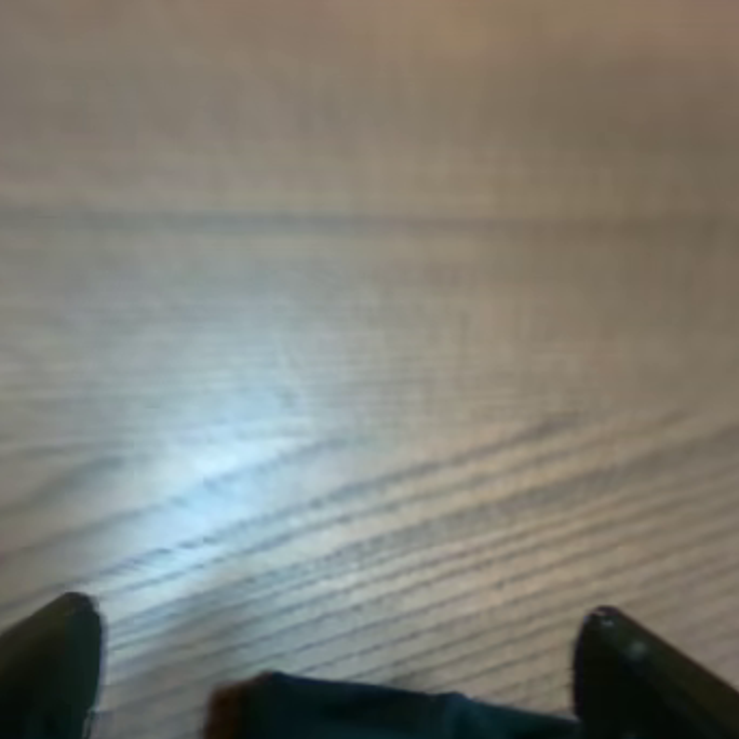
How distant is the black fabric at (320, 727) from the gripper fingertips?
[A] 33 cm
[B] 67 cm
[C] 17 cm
[C]
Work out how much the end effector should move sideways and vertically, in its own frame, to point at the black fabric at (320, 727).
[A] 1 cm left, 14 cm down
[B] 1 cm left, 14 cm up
[A]
